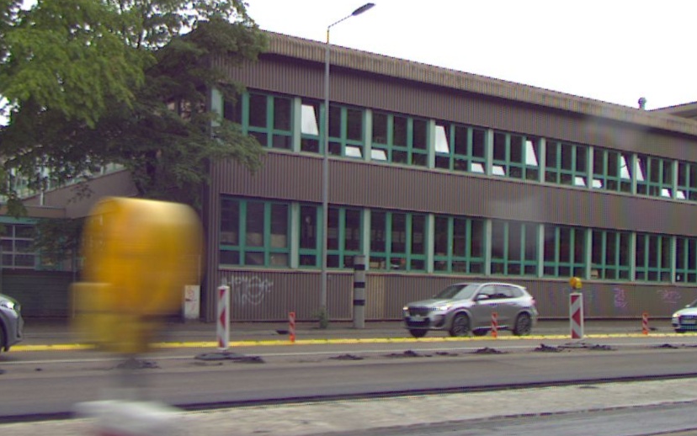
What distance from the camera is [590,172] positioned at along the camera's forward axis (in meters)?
44.9

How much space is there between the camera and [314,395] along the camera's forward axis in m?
9.68

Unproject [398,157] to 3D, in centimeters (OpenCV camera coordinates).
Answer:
(195, -237, 3626)

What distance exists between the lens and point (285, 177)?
32183mm

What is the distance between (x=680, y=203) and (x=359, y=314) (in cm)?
2352

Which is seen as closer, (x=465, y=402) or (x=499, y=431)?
(x=499, y=431)

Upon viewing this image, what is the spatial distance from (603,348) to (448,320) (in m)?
7.92

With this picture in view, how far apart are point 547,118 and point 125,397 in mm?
36305

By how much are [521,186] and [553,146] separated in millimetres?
3146

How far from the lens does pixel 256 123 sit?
1243 inches

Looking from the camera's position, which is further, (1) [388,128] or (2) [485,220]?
(2) [485,220]

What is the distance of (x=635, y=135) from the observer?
154 ft

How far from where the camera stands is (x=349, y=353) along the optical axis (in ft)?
44.3

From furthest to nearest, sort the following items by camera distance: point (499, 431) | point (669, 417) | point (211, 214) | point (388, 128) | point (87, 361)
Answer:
point (388, 128), point (211, 214), point (87, 361), point (669, 417), point (499, 431)

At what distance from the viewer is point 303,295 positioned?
3233 centimetres

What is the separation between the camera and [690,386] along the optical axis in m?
12.4

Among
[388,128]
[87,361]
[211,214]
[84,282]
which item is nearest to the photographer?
[87,361]

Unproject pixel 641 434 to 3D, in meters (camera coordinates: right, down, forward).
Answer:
(2.70, 1.97, 8.27)

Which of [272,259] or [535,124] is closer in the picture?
[272,259]

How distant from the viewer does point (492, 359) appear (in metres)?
14.0

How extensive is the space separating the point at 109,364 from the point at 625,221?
3950 centimetres

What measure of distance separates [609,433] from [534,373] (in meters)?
5.02

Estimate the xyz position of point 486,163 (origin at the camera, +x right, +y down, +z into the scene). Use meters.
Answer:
(6.06, -2.27, 39.83)
